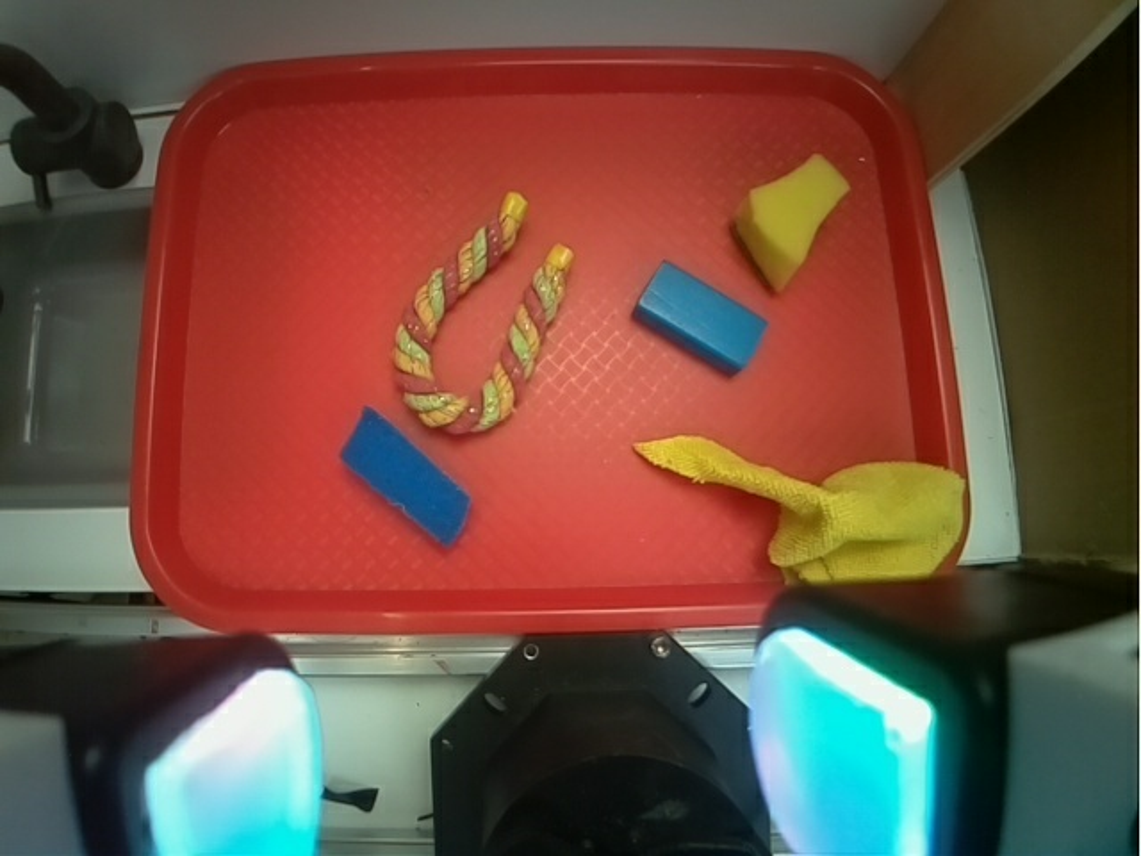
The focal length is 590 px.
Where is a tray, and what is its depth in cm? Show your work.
Pixel: (712, 143)
Edge pixels: (143, 350), (948, 333)
Size in the image = √((948 − 143)² + (350 − 333)²) = 805 px
True size ≈ 39.3 cm
Distance from the camera = focal length × true size / size in the image = 590 × 39.3 / 805 = 28.8 cm
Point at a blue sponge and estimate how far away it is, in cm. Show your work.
Pixel: (405, 475)
Edge pixels: (353, 433), (464, 525)
Size in the image = √((464 − 353)² + (525 − 433)²) = 144 px
True size ≈ 6.6 cm
Distance from the camera = focal length × true size / size in the image = 590 × 6.6 / 144 = 27.0 cm
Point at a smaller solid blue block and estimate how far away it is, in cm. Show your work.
Pixel: (699, 318)
Edge pixels: (646, 287), (754, 352)
Size in the image = √((754 − 646)² + (352 − 287)²) = 126 px
True size ≈ 6.0 cm
Distance from the camera = focal length × true size / size in the image = 590 × 6.0 / 126 = 28.1 cm
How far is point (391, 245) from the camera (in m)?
0.29
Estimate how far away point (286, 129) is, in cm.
29.9
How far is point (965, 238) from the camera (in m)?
0.30
